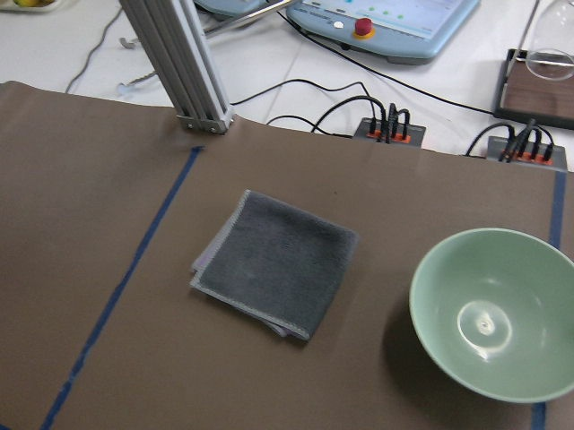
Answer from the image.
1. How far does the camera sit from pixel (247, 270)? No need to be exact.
41 centimeters
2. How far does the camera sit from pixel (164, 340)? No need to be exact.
40 centimeters
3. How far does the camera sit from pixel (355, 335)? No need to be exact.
37 centimeters
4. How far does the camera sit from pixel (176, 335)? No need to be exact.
40 centimeters
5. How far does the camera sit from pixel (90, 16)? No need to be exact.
89 centimeters
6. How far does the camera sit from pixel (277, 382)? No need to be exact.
36 centimeters
